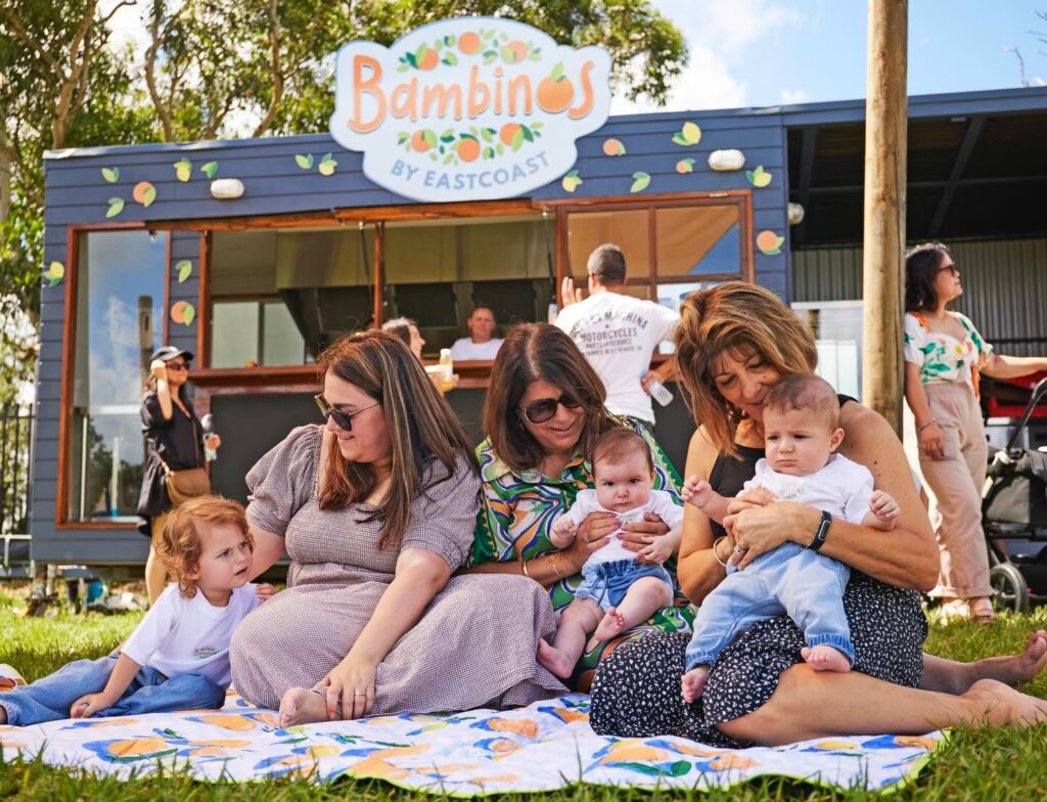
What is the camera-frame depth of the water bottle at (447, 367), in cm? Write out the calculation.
Edge pixels: (445, 348), (448, 382)
True span across the line of sight ≈ 21.1 cm
Span in pixels = √((448 − 445)² + (382 − 348)²) = 34 px
Focal length ≈ 1140 px
Distance = focal length × true span ÷ span in pixels = 1140 × 21.1 ÷ 34 = 707.5 cm
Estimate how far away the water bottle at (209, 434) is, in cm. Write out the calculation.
Edge pixels: (207, 413), (214, 461)
True span across the line of sight ≈ 34.2 cm
Span in pixels = √((214 − 207)² + (461 − 413)²) = 49 px
Distance = focal length × true span ÷ span in pixels = 1140 × 34.2 ÷ 49 = 795.7 cm
